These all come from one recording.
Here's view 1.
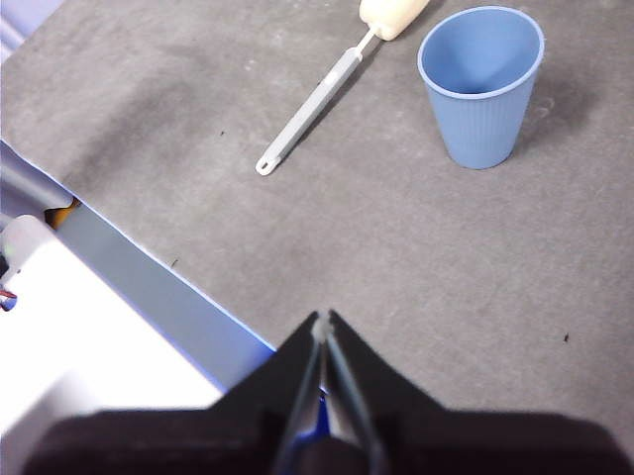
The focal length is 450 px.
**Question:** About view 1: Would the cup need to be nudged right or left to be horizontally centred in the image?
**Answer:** left

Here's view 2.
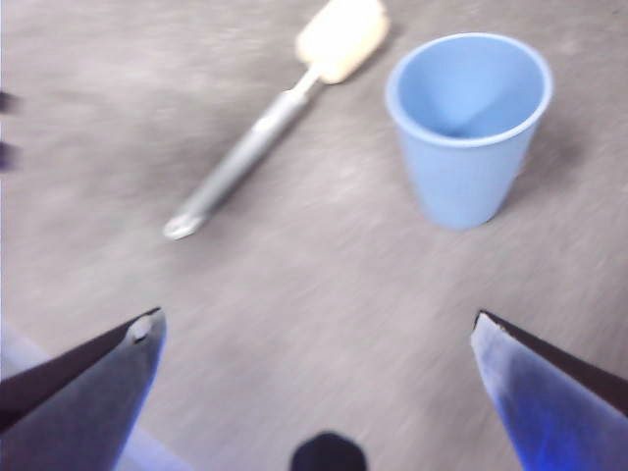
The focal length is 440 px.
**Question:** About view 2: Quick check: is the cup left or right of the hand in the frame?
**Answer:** right

